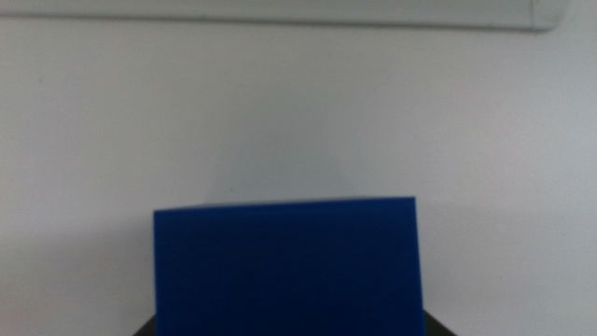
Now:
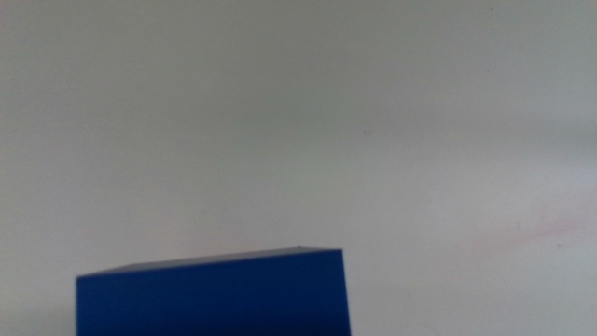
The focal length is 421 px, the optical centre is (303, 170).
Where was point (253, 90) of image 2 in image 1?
out of view
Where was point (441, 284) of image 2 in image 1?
out of view
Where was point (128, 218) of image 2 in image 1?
out of view
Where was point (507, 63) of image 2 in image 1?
out of view
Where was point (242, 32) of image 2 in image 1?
out of view
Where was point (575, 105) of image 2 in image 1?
out of view
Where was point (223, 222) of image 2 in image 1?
out of view
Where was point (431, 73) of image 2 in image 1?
out of view
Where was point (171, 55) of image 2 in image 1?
out of view
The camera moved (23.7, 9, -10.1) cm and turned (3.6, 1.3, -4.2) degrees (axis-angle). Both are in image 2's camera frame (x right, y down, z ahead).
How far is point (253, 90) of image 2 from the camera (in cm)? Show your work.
In image 1: out of view, so can't triangulate
Depth by eye ~ 22.8 cm
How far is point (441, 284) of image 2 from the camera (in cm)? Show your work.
In image 1: out of view, so can't triangulate
Depth by eye ~ 22.3 cm
